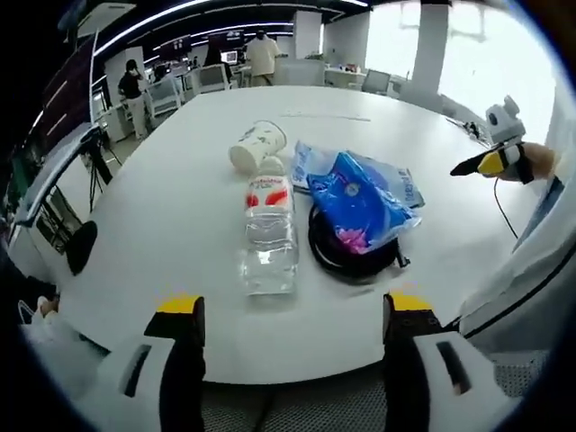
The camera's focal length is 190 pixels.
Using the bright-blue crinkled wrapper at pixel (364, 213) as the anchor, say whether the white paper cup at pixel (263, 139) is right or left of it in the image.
Left.
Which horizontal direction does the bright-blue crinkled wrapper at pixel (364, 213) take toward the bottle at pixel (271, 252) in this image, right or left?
Left.
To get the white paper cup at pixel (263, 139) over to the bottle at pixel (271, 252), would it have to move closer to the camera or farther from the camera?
Closer.
